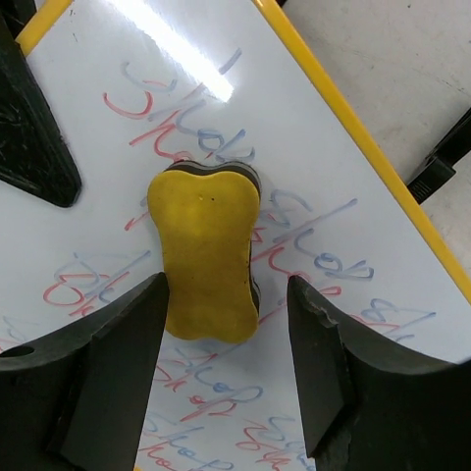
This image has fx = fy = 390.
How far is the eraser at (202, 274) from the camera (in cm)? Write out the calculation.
Actual size ≈ 6.8 cm
Edges: (201, 337), (204, 165)
Apparent size = √((204 − 201)² + (337 − 165)²) = 172 px
Depth = focal length × actual size ÷ apparent size = 390 × 6.8 ÷ 172 = 15.4 cm
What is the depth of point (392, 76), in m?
0.242
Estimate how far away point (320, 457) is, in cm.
9.1
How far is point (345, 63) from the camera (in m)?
0.246
